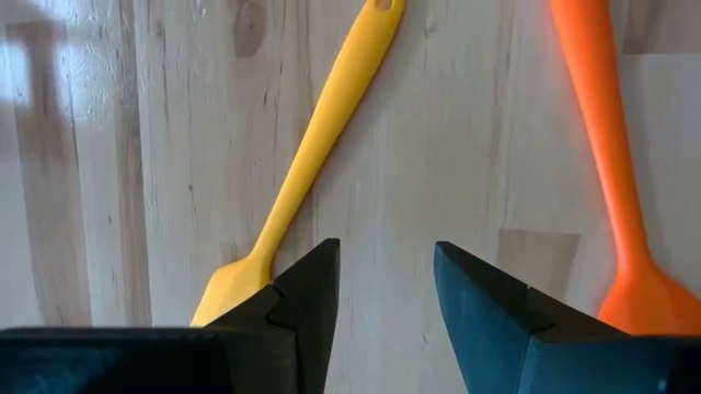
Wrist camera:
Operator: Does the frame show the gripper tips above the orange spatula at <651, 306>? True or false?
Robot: True.
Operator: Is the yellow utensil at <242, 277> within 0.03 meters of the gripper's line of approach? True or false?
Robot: False
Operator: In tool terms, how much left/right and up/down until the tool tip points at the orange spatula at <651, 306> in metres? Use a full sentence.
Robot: Pointing the fingers straight at the orange spatula at <651, 306> calls for a shift of 0.104 meters to the right and 0.029 meters down.
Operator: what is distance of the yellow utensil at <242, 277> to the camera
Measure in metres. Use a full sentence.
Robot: The yellow utensil at <242, 277> lies at roughly 0.176 meters from the camera.
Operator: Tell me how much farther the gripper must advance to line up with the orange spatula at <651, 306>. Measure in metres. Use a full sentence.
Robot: Along the tool axis, the orange spatula at <651, 306> sits beyond the tool tip by 0.016 meters.
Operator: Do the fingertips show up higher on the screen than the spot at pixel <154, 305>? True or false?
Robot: True.
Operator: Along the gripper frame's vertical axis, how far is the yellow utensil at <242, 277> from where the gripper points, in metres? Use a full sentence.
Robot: The TCP, moving up or down in the gripper's frame to center on the yellow utensil at <242, 277>, needs to go 0.041 meters down.
